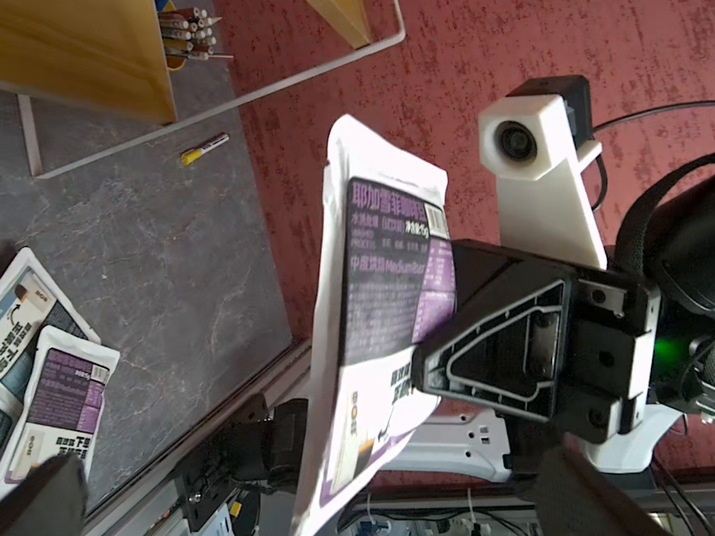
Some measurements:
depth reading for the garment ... No garment visible.
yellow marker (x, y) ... (205,147)
